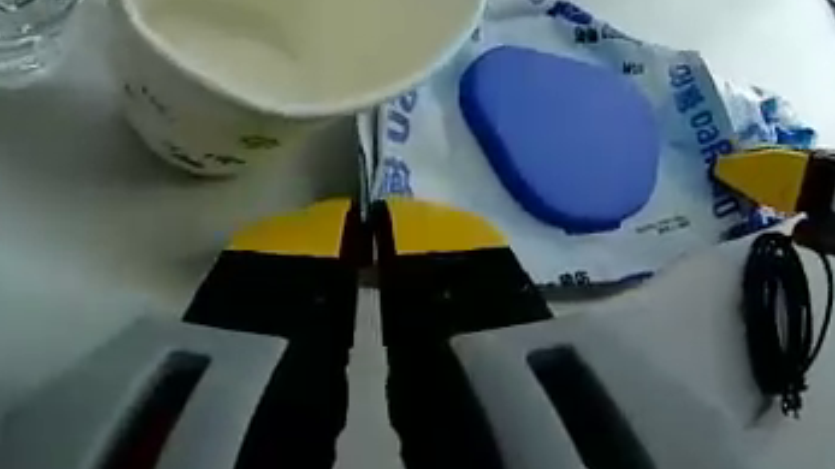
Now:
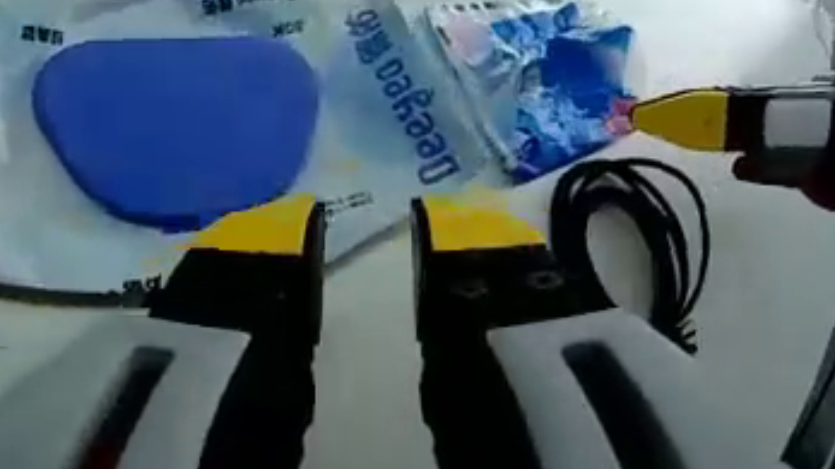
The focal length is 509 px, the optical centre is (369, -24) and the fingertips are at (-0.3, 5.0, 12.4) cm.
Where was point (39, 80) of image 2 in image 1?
[470, 73]
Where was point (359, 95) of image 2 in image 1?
[681, 137]
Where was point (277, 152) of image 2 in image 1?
[633, 177]
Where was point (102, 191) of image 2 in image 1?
[531, 190]
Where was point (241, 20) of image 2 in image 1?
[602, 53]
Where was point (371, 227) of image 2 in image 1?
[675, 251]
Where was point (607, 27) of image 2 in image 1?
[797, 126]
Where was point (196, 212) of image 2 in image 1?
[590, 218]
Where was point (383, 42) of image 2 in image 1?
[696, 94]
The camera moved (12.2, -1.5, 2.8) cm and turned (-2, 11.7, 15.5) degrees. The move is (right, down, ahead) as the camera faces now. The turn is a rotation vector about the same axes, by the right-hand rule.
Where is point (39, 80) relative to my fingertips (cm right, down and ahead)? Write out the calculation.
Same point in image 1: (470, 73)
Lens distortion: too large to triangulate
Depth ≈ 14.8 cm
Right of the camera ≈ -11.5 cm
Down from the camera ≈ 3.6 cm
From the fingertips = (right, down, depth) - fingertips = (-11.5, 3.6, 14.8) - (-0.3, 5.0, 12.4) = (-11.2, -1.4, 2.4) cm
If I closed now, would that point be between the fingertips? no
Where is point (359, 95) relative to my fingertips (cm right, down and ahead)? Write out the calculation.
Same point in image 1: (681, 137)
Lens distortion: too large to triangulate
Depth ≈ 20.9 cm
Right of the camera = (x - centre x) × depth / focal length = (359 - 369) × 20.9 / 509 = -0.4 cm
Down from the camera = (y - centre y) × depth / focal length = (95 - (-24)) × 20.9 / 509 = 4.9 cm
From the fingertips = (right, down, depth) - fingertips = (-0.4, 4.9, 20.9) - (-0.3, 5.0, 12.4) = (-0.1, -0.1, 8.5) cm
If I closed now, would that point be between the fingertips? no
